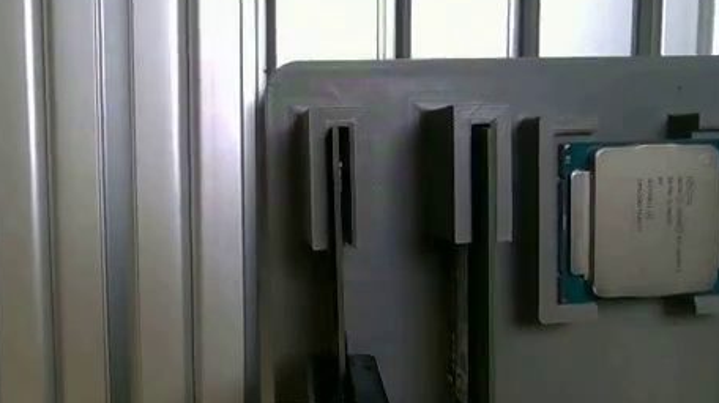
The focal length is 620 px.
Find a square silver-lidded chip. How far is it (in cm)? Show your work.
Location: (653, 189)
Opposite edges: (655, 145), (655, 295)
Apparent size = 295 - 145 = 150 px
Actual size ≈ 4.1 cm
Depth = focal length × actual size / apparent size = 620 × 4.1 / 150 = 16.9 cm
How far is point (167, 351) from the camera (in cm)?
17.9
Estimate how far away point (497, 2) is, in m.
0.182
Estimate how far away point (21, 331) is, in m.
0.175
